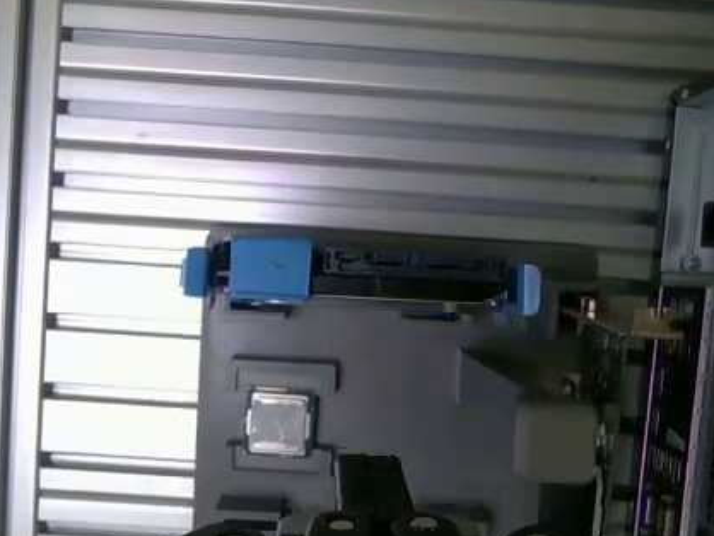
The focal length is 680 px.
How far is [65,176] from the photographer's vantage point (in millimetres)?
366

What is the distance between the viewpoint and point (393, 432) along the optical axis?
1.216ft

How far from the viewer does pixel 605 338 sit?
0.303m

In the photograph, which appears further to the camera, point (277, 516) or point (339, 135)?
point (339, 135)

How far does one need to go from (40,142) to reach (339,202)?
168mm

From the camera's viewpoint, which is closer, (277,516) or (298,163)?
(277,516)

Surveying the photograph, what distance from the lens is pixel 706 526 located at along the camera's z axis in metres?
0.316

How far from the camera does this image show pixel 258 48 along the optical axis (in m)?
0.371

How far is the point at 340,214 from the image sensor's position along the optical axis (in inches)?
14.78

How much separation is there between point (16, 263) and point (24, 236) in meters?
0.016

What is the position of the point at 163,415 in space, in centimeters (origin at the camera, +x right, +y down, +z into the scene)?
(-10.9, 8.3, 37.0)

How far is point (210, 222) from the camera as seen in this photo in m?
0.371

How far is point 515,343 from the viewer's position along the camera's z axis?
376 mm

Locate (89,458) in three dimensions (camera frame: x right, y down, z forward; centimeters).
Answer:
(-15.1, 10.7, 36.8)

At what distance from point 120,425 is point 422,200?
21.1cm

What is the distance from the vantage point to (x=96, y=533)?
36.9 cm

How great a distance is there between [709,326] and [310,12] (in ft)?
0.853

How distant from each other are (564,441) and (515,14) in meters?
0.246

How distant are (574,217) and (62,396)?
305 millimetres

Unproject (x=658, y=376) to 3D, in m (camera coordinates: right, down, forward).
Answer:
(0.162, 0.059, 0.369)
